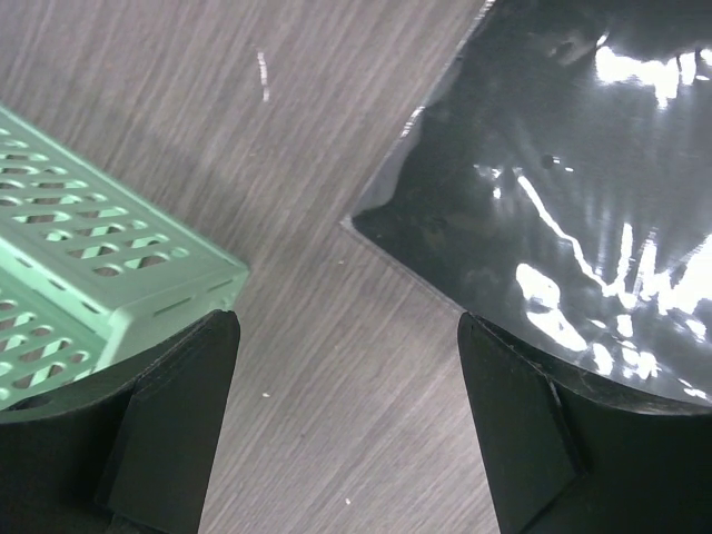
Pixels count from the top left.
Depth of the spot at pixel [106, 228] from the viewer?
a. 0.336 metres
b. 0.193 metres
b
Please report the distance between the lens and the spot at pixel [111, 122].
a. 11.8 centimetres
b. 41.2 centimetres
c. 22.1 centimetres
c
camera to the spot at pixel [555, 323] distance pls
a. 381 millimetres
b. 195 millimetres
b
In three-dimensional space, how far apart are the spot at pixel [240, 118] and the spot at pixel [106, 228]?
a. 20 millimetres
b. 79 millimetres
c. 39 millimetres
b
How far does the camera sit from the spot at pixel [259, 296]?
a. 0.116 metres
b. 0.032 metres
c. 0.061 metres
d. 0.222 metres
d
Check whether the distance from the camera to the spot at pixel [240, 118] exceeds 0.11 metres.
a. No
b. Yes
b
